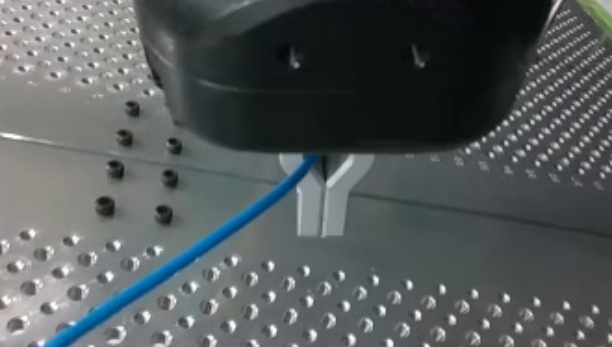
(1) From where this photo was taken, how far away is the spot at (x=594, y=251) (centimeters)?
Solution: approx. 38.6 cm
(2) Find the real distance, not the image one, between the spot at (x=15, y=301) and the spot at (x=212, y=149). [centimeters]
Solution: approx. 15.2 cm
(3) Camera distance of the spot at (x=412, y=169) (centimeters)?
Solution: approx. 39.9 cm
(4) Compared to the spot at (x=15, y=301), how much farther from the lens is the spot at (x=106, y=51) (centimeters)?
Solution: approx. 16.6 cm
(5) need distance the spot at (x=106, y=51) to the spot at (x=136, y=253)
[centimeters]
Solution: approx. 19.1 cm
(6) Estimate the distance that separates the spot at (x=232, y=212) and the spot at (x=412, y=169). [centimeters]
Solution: approx. 14.4 cm
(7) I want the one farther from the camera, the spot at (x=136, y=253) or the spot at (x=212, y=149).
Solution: the spot at (x=212, y=149)
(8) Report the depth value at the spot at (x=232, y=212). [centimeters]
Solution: approx. 31.8 cm
